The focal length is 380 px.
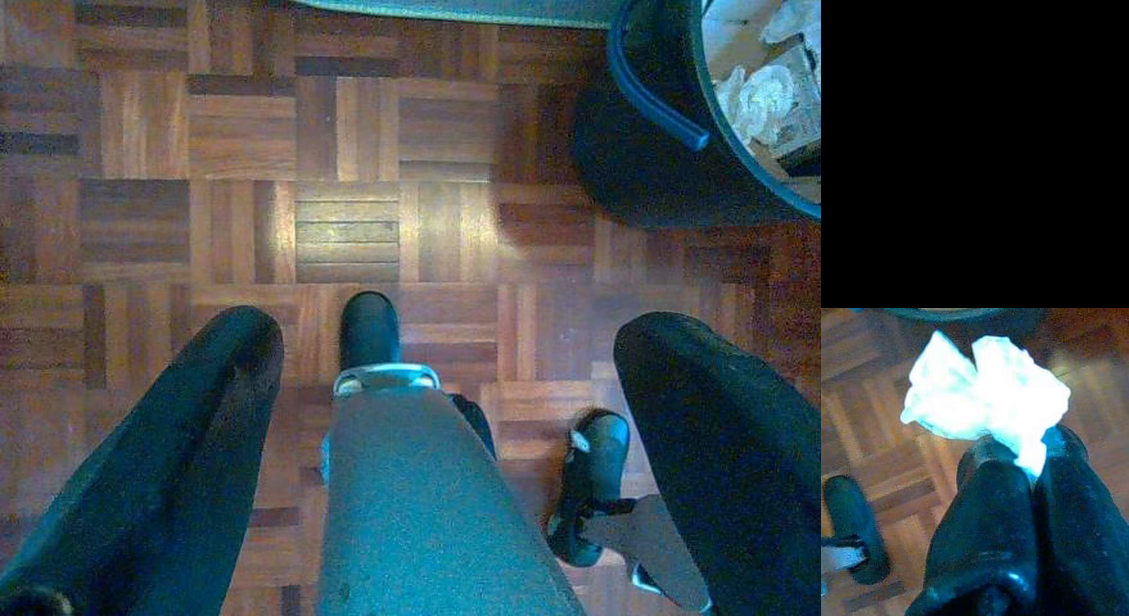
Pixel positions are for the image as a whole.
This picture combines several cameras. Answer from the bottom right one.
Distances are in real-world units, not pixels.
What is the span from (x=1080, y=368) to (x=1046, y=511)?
595 millimetres

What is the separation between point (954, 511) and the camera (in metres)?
0.065

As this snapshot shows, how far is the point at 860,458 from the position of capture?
681mm

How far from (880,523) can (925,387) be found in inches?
24.39

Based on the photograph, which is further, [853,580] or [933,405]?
[853,580]

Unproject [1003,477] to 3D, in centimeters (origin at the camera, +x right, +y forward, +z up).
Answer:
(0.5, 6.5, -0.3)

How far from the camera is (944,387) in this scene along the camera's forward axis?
8.1cm

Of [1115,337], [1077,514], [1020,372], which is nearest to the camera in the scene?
[1077,514]

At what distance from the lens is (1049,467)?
0.065 m

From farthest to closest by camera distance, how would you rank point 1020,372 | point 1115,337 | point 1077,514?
point 1115,337, point 1020,372, point 1077,514

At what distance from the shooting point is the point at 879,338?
67.8cm

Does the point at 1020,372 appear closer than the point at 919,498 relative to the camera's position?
Yes

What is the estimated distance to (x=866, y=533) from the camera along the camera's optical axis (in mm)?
656

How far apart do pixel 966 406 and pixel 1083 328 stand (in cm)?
59.5

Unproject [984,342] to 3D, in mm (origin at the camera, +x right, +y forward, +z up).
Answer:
(2, 84, 26)

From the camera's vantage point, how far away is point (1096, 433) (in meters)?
0.607

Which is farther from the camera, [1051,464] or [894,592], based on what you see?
[894,592]

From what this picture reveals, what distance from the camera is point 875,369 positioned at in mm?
680

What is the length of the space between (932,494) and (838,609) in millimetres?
262

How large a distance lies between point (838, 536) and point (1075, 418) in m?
0.440

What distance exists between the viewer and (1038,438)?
0.071m

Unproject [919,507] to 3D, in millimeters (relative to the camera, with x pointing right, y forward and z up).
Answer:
(-93, 660, -78)

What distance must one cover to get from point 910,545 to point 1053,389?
0.614m
